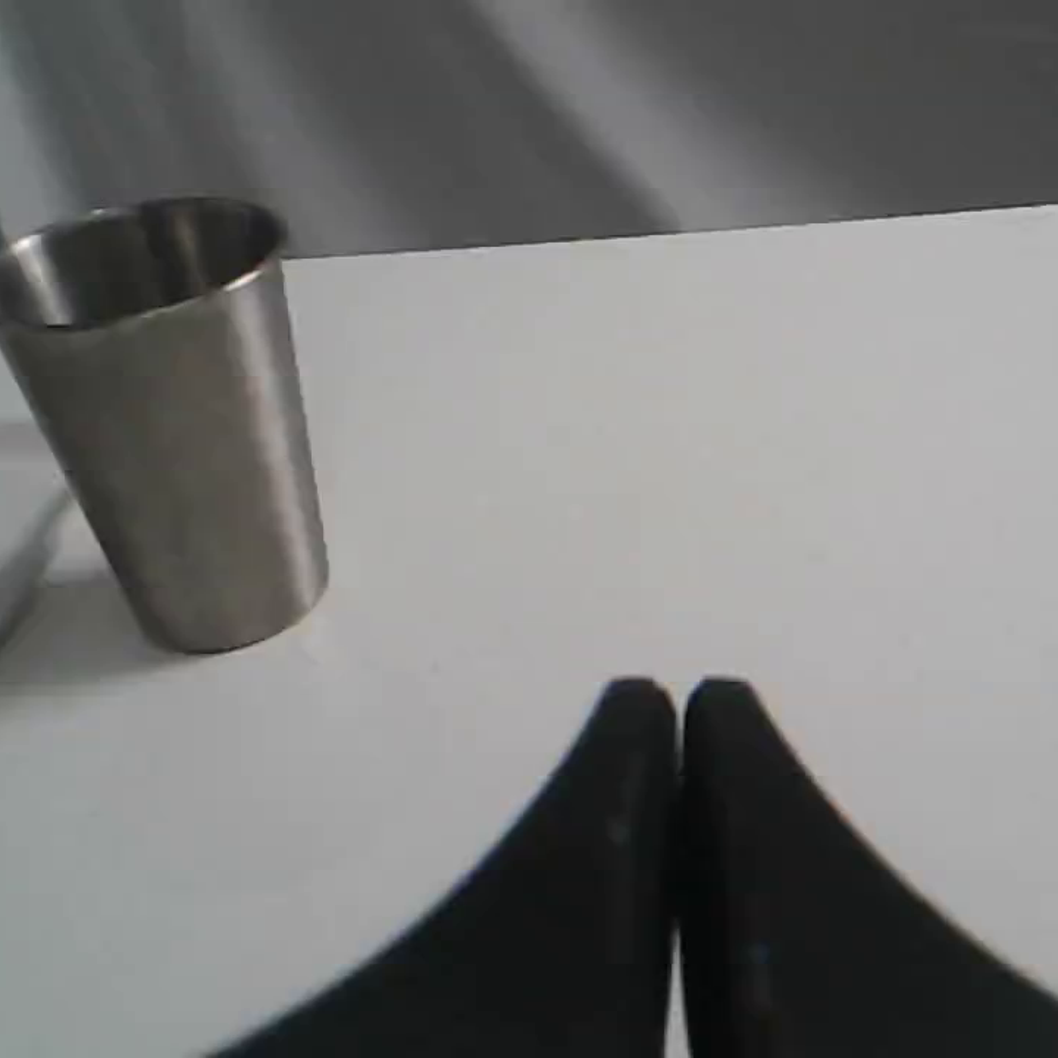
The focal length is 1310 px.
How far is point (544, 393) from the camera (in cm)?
56.1
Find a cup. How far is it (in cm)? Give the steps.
Pixel: (184, 509)
Edges: (92, 214), (312, 604)
Size in pixels = √((312 - 92)² + (604 - 214)²) = 448 px
Real size ≈ 13.9 cm
Depth = focal length × real size / size in pixels = 1310 × 13.9 / 448 = 40.6 cm
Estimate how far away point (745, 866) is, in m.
0.083
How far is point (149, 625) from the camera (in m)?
0.416
